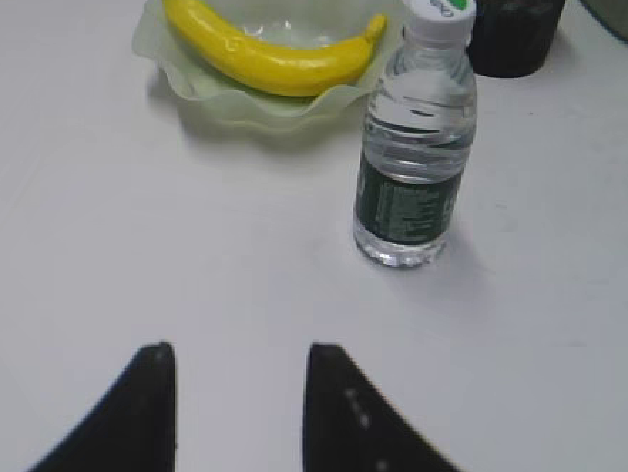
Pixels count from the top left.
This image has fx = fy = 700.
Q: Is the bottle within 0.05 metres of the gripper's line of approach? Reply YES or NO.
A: NO
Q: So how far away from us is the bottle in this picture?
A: 0.360 metres
